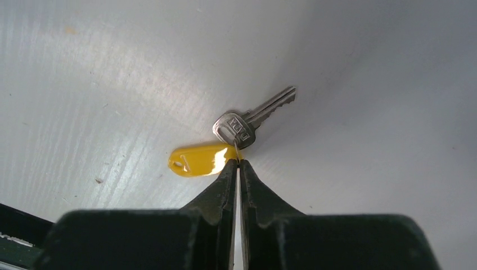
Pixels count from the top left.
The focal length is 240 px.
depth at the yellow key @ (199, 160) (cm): 16
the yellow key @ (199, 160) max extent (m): 0.05
